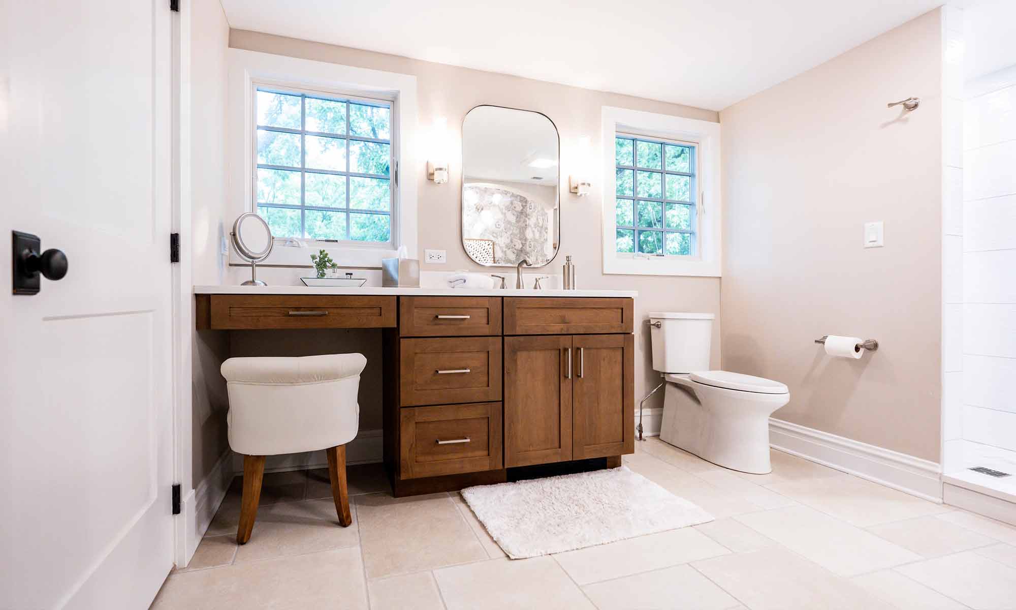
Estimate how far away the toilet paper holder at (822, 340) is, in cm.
231.4
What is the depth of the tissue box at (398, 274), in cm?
227.5
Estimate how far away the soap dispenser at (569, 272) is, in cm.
258.8
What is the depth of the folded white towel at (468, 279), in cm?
245.9
